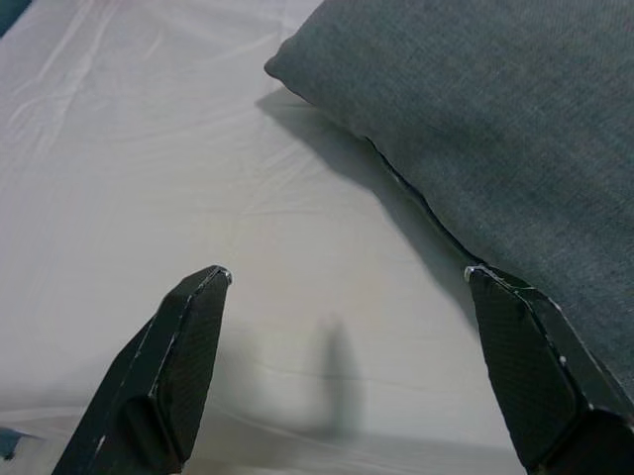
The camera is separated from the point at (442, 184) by 8.0 inches.
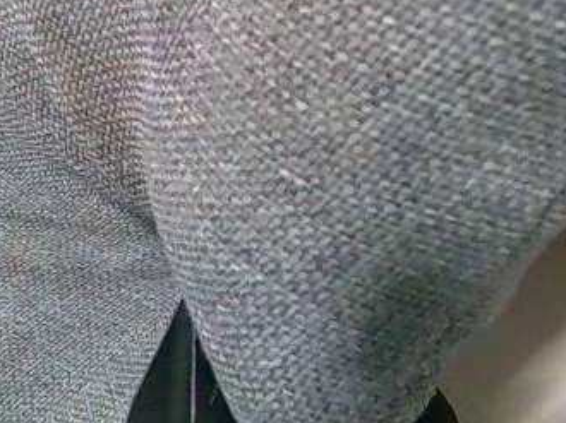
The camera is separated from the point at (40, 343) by 4.3 inches.
